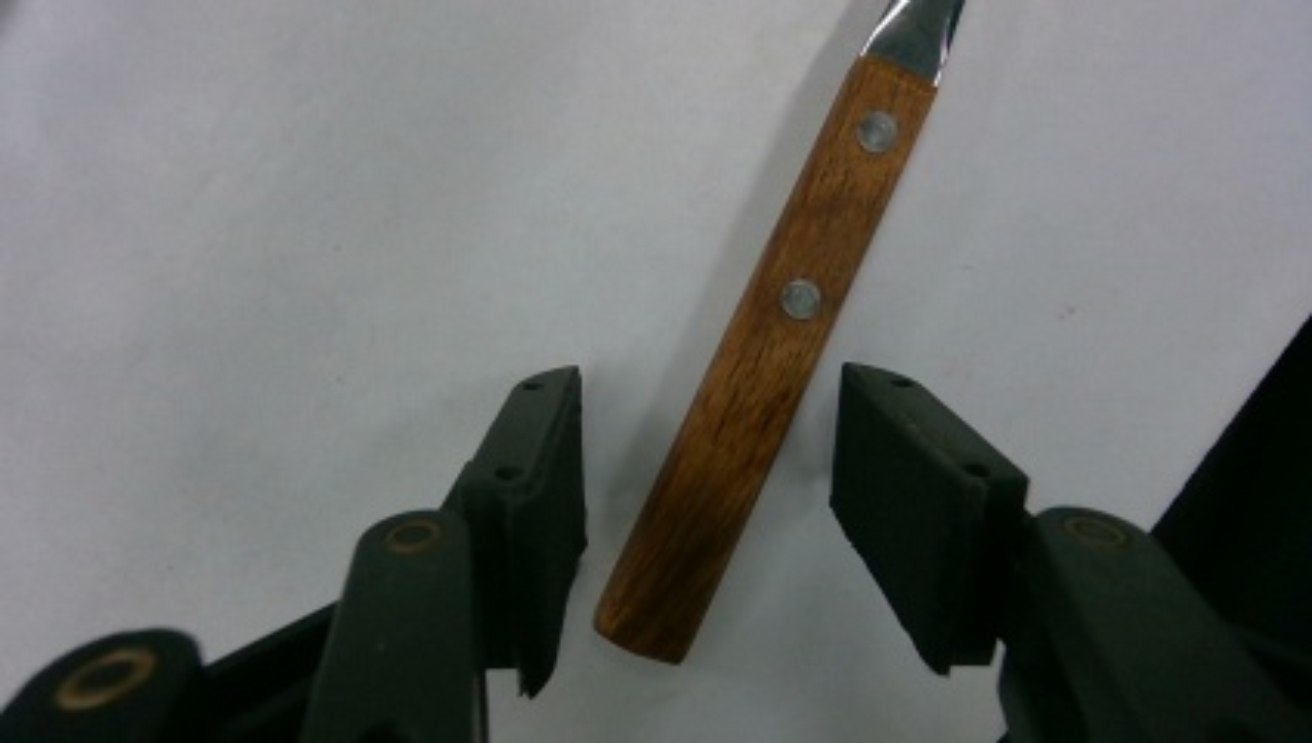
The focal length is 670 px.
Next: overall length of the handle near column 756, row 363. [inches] 3.8 in
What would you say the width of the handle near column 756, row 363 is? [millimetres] 14 mm
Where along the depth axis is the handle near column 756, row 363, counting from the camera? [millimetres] 103 mm
